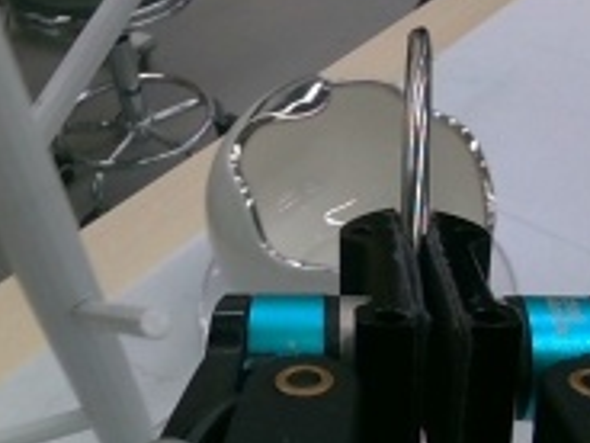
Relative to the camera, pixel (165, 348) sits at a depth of 0.351m.
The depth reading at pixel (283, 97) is 0.314m.
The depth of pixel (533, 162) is 0.457m.
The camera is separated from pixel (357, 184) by 0.367m.
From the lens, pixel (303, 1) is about 2.107m away.
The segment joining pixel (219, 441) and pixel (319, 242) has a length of 0.237m.
